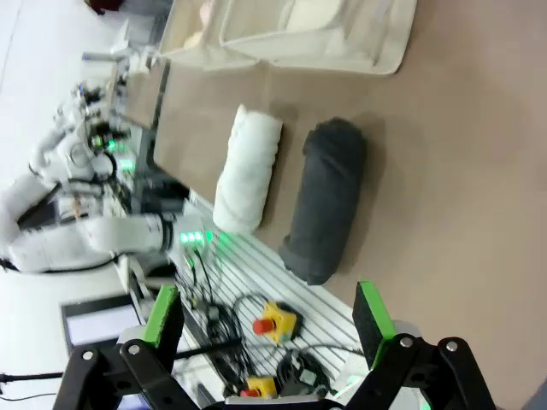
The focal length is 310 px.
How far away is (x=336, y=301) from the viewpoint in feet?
1.987

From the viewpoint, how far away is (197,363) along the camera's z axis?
3.328 feet

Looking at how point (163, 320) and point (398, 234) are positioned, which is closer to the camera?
point (163, 320)

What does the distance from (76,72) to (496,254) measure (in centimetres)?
517.1

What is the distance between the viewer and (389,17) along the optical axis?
0.318m

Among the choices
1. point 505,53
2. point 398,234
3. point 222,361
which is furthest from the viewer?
point 222,361

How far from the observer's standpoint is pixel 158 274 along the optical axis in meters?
2.043

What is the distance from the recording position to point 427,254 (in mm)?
319

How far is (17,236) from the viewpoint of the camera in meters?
0.673

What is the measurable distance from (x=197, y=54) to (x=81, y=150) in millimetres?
584

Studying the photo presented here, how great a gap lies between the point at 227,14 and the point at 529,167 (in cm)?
48.7

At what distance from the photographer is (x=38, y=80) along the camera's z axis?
10.918ft

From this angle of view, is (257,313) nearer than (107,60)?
Yes

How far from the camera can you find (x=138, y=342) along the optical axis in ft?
0.302

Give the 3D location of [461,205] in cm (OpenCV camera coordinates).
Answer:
(20.0, -0.6, 28.9)

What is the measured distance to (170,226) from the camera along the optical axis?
0.963 meters

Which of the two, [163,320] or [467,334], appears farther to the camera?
[467,334]

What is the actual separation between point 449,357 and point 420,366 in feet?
0.035

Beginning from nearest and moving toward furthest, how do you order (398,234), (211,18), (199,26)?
(398,234), (211,18), (199,26)

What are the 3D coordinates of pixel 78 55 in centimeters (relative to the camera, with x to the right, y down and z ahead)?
(-297.7, -235.3, 361.7)

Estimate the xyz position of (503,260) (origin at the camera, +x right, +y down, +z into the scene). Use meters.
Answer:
(0.232, 0.051, 0.250)

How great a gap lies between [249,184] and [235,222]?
67 millimetres

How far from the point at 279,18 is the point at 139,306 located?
121.0 centimetres
